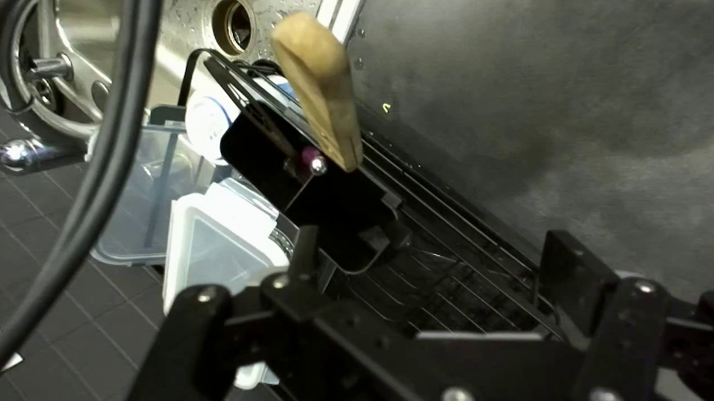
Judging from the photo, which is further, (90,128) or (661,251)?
(90,128)

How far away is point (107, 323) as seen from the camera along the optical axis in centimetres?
53.9

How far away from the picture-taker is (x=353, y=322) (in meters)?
0.091

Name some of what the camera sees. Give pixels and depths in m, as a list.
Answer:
- wooden handle (324,93): 0.159 m
- black utensil holder (344,218): 0.318 m
- black dish rack (463,296): 0.420 m

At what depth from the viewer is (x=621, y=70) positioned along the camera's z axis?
0.324m

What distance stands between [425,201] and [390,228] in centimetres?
10.9

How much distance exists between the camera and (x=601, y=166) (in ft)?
1.157

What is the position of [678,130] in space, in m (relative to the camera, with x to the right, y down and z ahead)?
(0.246, -0.054, 0.318)

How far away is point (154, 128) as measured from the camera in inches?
16.16

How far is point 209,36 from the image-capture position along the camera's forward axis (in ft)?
2.382

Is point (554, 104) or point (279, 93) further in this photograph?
point (279, 93)

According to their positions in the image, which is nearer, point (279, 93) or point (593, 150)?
point (593, 150)

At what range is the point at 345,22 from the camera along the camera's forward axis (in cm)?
42.6

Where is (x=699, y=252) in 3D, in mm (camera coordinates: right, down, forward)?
(277, 42, 337)

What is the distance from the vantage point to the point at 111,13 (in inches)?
28.59

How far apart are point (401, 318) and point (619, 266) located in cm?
21.8

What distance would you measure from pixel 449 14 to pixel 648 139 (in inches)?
7.72

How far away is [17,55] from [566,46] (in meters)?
0.537
